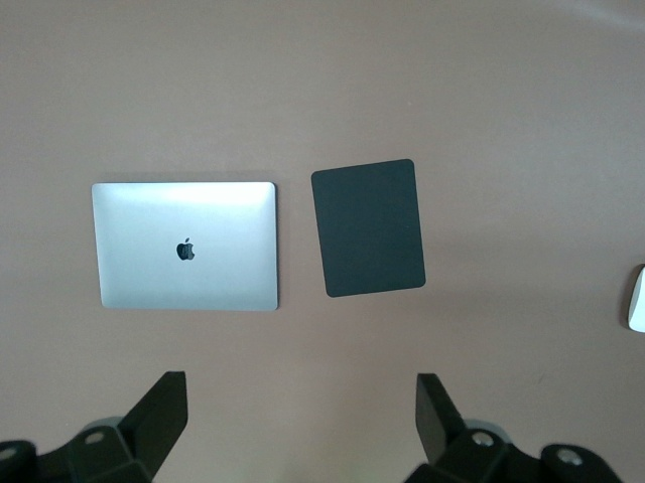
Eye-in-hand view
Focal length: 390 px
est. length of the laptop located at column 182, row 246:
305 mm
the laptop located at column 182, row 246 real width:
209 mm
